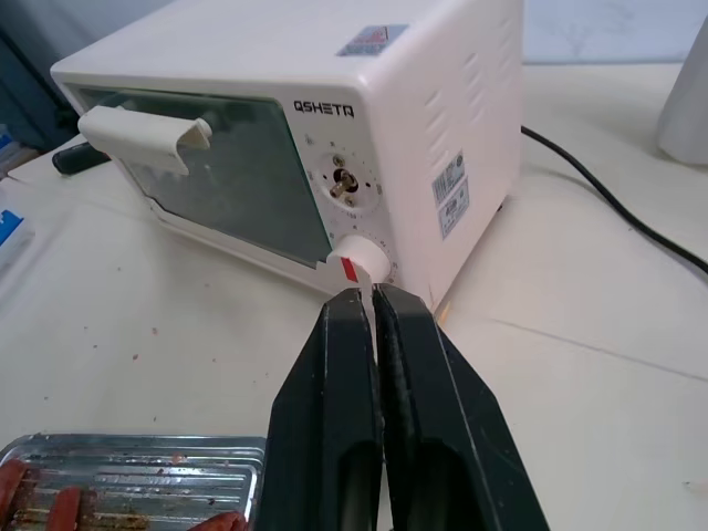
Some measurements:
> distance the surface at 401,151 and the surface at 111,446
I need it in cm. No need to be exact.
29
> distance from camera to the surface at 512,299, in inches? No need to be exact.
13
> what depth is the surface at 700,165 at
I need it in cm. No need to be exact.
36
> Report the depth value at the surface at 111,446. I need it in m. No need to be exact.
0.31
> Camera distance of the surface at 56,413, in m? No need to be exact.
0.35
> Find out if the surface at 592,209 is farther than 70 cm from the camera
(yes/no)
No.
